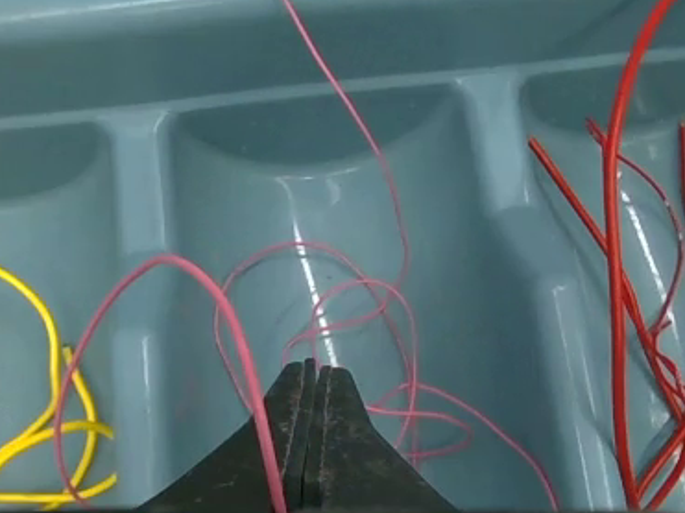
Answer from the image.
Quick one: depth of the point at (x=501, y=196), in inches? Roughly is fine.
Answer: 10 in.
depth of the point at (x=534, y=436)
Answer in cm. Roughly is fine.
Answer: It's roughly 21 cm from the lens.
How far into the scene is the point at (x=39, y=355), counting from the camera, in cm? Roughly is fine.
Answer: The camera is 27 cm from the point at (x=39, y=355).
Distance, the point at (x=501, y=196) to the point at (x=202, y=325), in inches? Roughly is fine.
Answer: approx 4 in
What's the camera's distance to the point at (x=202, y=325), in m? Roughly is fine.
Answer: 0.25 m or so.
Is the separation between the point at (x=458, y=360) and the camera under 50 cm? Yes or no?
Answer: yes
